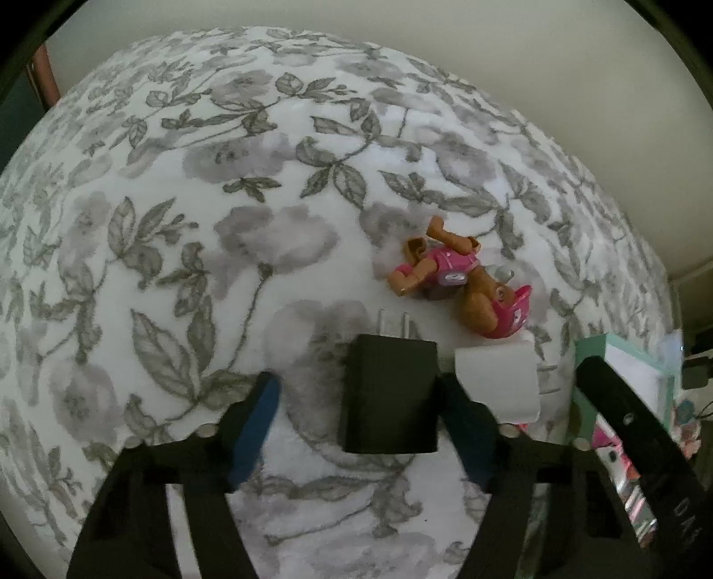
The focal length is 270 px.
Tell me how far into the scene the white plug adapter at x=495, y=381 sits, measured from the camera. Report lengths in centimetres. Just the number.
11.1
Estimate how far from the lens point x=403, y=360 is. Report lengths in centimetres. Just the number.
11.4
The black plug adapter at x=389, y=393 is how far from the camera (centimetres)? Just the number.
10.7
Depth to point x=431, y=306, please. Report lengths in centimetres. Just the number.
14.8
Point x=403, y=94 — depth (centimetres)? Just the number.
20.1
